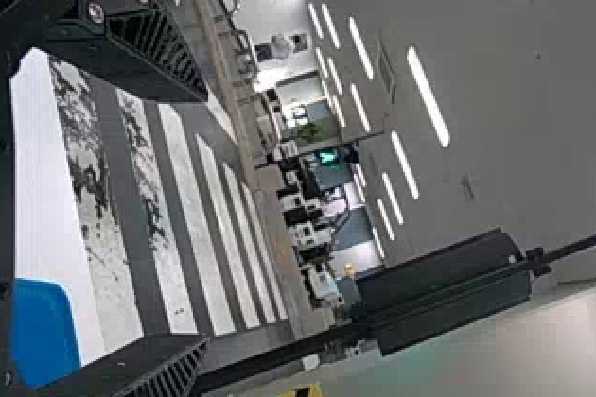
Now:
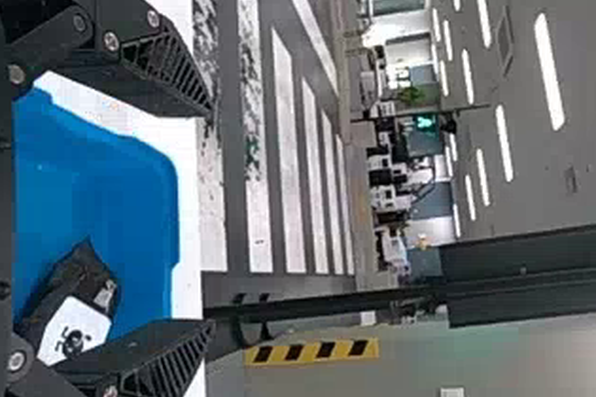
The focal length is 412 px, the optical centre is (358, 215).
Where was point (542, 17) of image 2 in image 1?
[412, 51]
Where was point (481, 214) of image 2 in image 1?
[398, 233]
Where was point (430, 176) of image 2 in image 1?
[344, 206]
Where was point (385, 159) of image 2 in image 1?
[296, 198]
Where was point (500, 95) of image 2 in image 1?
[391, 121]
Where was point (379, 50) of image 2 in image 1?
[271, 93]
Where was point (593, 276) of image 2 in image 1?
[493, 280]
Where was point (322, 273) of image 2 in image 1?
[253, 326]
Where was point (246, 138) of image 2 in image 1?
[146, 208]
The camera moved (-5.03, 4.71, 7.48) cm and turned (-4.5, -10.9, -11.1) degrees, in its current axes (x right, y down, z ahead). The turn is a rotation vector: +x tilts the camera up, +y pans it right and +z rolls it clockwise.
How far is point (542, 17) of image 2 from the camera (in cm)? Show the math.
In image 1: (412, 51)
Lens distortion: small
Corrected for the turn = (412, 51) rotated by (4.5, 10.9, 11.1) degrees = (535, 25)
Parallax in y = 25 - 17 = 8 px, too small to triangulate
Depth ≈ 435.7 cm
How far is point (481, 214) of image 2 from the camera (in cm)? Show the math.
In image 1: (398, 233)
Lens distortion: small
Corrected for the turn = (398, 233) rotated by (4.5, 10.9, 11.1) degrees = (478, 216)
Parallax in x = 478 - 481 = -3 px, too small to triangulate
Depth ≈ 849.6 cm
